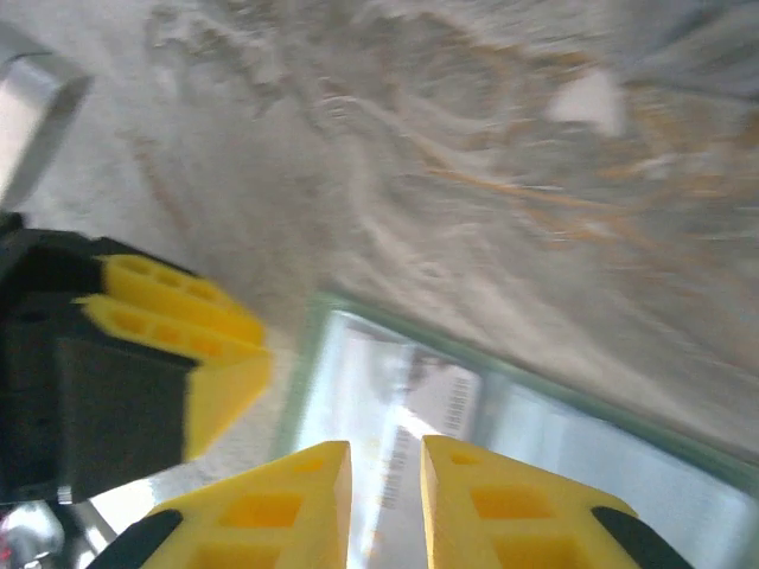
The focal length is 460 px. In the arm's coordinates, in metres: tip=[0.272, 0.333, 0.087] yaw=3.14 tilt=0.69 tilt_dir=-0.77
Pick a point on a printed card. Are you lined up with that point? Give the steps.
Printed card: at (439, 403)
Where the gripper would land if it went straight down: (495, 391)
Gap right in the picture ≈ -0.020 m
Gap up in the picture ≈ -0.006 m
Picture right, in the arm's axes = (cos(yaw), sin(yaw)) = (cos(3.14), sin(3.14)) = (-1.000, 0.002)
Picture up, in the arm's axes = (-sin(yaw), cos(yaw)) = (-0.002, -1.000)
Move = gap right · picture right + gap up · picture up = -0.020 · (-1.000, 0.002) + (-0.006) · (-0.002, -1.000) = (0.020, 0.006) m
Goal = tip + move = (0.272, 0.333) + (0.020, 0.006) = (0.292, 0.339) m
Distance to move = √(0.020² + 0.006²) = 0.021 m
Lined up (within 0.02 m)? 0.021 ≥ 0.02, so no
